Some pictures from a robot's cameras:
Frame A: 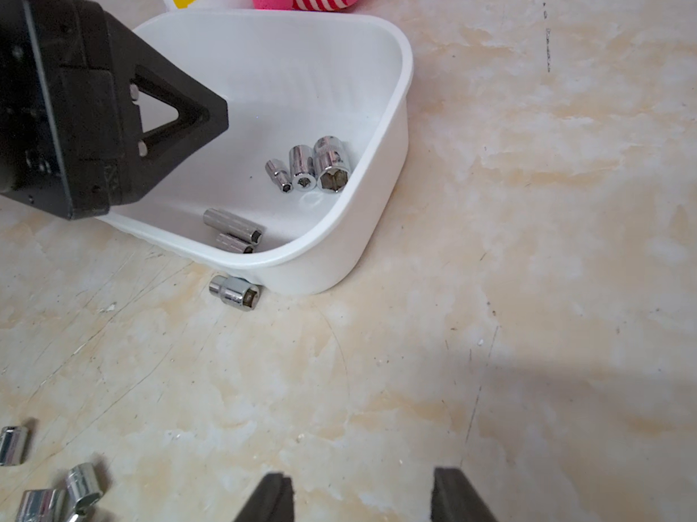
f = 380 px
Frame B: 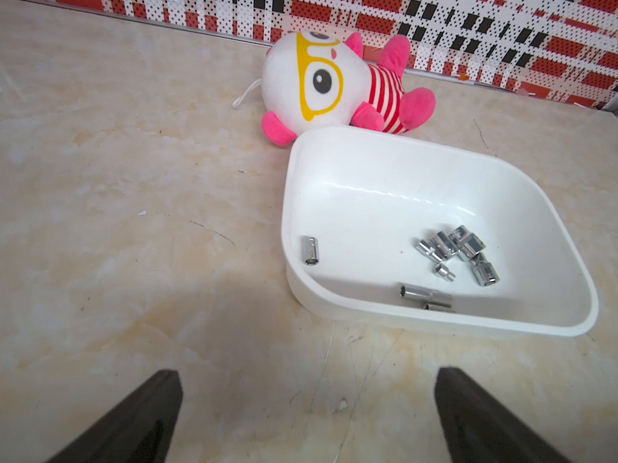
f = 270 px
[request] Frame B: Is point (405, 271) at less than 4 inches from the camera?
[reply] no
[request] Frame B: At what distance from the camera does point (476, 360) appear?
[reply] 9.3 inches
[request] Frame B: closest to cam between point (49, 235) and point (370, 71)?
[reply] point (49, 235)
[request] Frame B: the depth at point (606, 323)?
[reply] 11.1 inches
